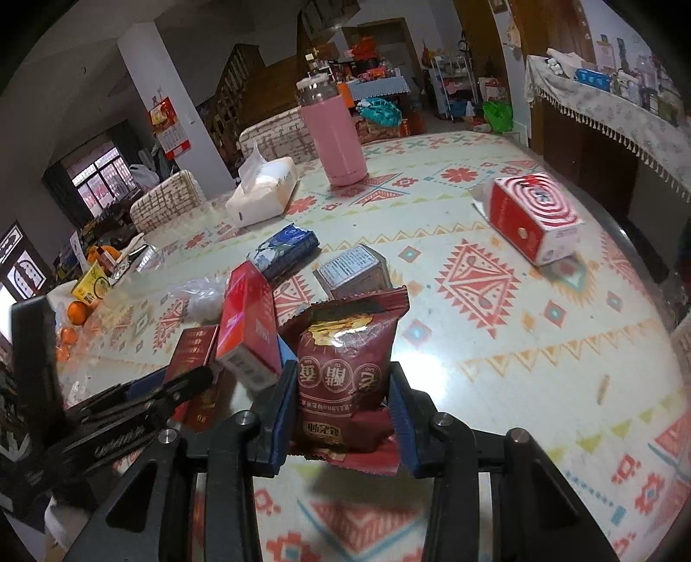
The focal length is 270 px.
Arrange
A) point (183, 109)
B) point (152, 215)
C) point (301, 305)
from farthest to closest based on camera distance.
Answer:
point (183, 109), point (152, 215), point (301, 305)

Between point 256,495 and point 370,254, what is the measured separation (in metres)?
0.20

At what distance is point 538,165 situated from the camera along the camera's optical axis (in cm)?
29.3

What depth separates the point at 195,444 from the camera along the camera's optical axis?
0.06 metres

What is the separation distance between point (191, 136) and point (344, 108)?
2.74 metres

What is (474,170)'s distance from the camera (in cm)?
32.4

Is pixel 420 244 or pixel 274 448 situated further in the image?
pixel 420 244

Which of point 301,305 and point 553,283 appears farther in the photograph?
point 301,305

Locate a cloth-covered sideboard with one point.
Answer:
[626, 108]

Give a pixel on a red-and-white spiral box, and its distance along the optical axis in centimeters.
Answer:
[531, 215], 16.8 centimeters

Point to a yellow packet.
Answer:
(87, 294)

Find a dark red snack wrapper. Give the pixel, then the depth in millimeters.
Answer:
(345, 371), 103 millimeters

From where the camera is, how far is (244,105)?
312.7 centimetres

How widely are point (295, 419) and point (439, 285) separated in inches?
6.39

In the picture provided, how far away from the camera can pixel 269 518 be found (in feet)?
0.41

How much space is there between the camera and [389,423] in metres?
0.10

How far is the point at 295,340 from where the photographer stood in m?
0.13

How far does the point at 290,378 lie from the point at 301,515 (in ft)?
0.35

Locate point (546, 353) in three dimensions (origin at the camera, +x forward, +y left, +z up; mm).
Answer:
(140, -142, -38)

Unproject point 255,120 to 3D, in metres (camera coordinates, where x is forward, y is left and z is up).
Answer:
(3.164, 1.270, 2.659)

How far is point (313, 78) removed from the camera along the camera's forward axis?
0.28 meters
